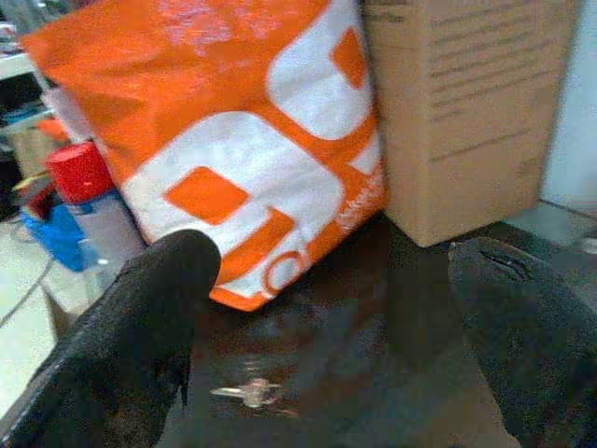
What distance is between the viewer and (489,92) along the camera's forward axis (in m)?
0.384

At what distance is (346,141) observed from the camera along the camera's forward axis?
42.1 cm

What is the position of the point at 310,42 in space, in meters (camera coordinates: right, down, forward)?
(0.012, -0.173, 0.349)

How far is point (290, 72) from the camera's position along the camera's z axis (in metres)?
0.352

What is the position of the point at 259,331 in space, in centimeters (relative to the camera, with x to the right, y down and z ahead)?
(-4.3, 11.9, 43.2)

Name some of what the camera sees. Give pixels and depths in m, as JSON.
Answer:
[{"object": "small silver key", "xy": [248, 394], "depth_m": 0.372}, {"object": "red-capped bottle", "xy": [89, 191], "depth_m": 0.436}]

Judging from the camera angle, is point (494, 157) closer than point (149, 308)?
No

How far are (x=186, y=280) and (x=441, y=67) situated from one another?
35.6 cm

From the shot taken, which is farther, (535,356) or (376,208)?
(376,208)

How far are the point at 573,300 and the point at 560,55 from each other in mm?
434

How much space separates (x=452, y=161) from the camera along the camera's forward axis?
419 mm

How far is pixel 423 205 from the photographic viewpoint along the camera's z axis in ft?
1.461

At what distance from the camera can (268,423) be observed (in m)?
0.345

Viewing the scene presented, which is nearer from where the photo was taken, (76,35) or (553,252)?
(76,35)

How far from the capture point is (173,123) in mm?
333

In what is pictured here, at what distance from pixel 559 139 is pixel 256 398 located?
486 millimetres

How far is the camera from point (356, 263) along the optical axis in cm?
48.4

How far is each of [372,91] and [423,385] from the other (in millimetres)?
321
